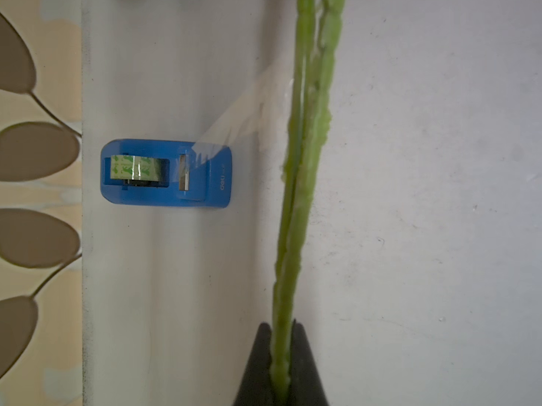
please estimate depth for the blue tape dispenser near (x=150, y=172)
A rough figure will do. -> It's about 8 in away.
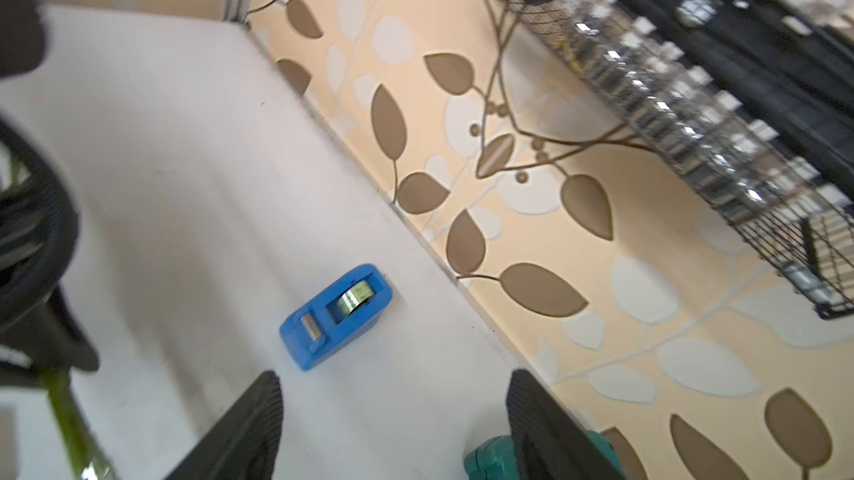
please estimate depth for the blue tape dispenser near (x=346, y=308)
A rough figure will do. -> It's about 14 in away.
